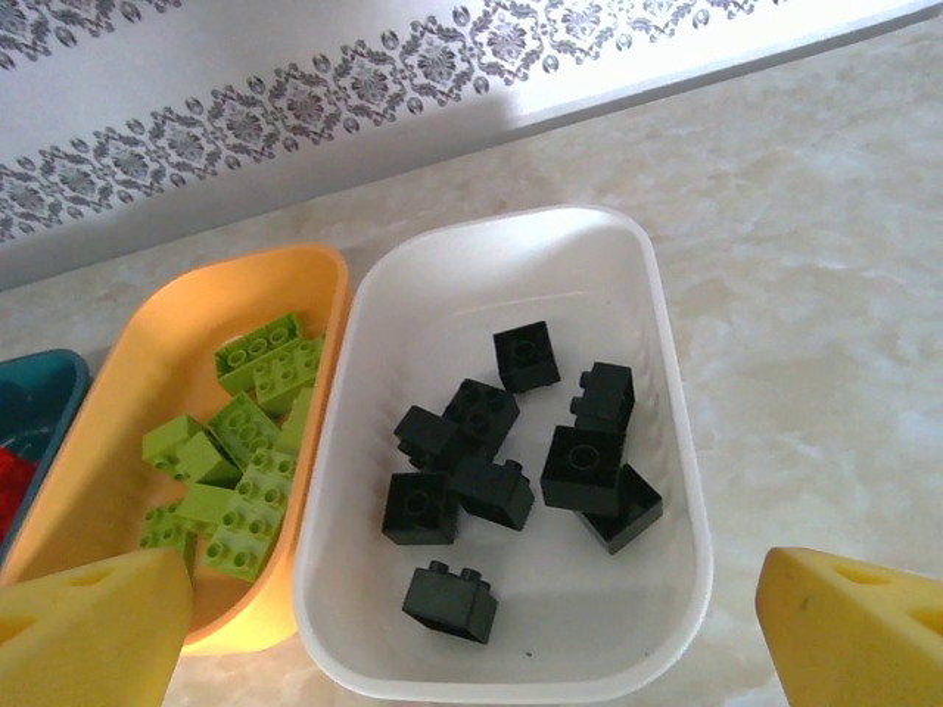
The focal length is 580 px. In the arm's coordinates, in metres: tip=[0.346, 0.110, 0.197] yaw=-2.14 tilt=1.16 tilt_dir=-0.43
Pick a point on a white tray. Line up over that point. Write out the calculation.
White tray: pixel (591, 625)
Going straight down, the gripper lands at: (589, 702)
Error right in the picture: about -0.003 m
Error up in the picture: about 0.038 m
Picture right, in the arm's axes = (cos(yaw), sin(yaw)) = (cos(-2.14), sin(-2.14)) = (-0.539, -0.842)
Picture up, in the arm's axes = (-sin(yaw), cos(yaw)) = (0.842, -0.539)
Move = error right * picture right + error up * picture up = -0.003 * (-0.539, -0.842) + 0.038 * (0.842, -0.539) = (0.034, -0.018) m
Goal = tip + move = (0.346, 0.110) + (0.034, -0.018) = (0.380, 0.092) m
Length of the move = sqrt(0.034^2 + (-0.018)^2) = 0.038 m
Lined up already (within 0.02 m)? 0.038 >= 0.02, so no
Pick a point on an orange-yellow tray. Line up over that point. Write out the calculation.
Orange-yellow tray: pixel (96, 497)
Going straight down, the gripper lands at: (589, 702)
Error right in the picture: about -0.273 m
Error up in the picture: about 0.120 m
Picture right, in the arm's axes = (cos(yaw), sin(yaw)) = (cos(-2.14), sin(-2.14)) = (-0.539, -0.842)
Picture up, in the arm's axes = (-sin(yaw), cos(yaw)) = (0.842, -0.539)
Move = error right * picture right + error up * picture up = -0.273 * (-0.539, -0.842) + 0.120 * (0.842, -0.539) = (0.248, 0.165) m
Goal = tip + move = (0.346, 0.110) + (0.248, 0.165) = (0.594, 0.275) m
Length of the move = sqrt(0.248^2 + 0.165^2) = 0.298 m
Lined up already (within 0.02 m)? 0.298 >= 0.02, so no
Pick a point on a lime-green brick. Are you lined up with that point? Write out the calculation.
Lime-green brick: pixel (260, 345)
Going straight down, the gripper lands at: (589, 702)
Error right in the picture: about -0.199 m
Error up in the picture: about 0.228 m
Picture right, in the arm's axes = (cos(yaw), sin(yaw)) = (cos(-2.14), sin(-2.14)) = (-0.539, -0.842)
Picture up, in the arm's axes = (-sin(yaw), cos(yaw)) = (0.842, -0.539)
Move = error right * picture right + error up * picture up = -0.199 * (-0.539, -0.842) + 0.228 * (0.842, -0.539) = (0.299, 0.045) m
Goal = tip + move = (0.346, 0.110) + (0.299, 0.045) = (0.645, 0.155) m
Length of the move = sqrt(0.299^2 + 0.045^2) = 0.302 m
Lined up (within 0.02 m)? 0.302 >= 0.02, so no
